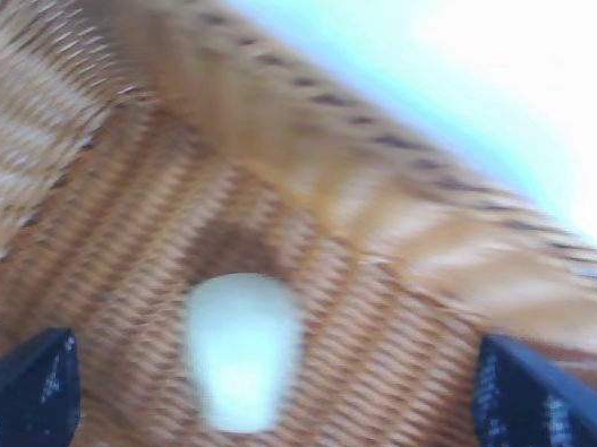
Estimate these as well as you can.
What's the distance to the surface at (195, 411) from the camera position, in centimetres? 26.3 centimetres
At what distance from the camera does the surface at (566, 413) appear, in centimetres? 9.1 centimetres
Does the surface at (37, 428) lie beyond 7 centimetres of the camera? yes
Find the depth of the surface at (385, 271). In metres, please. 0.277 metres
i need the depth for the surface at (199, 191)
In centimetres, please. 27.1 centimetres
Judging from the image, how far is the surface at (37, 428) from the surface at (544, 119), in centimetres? 26.3 centimetres
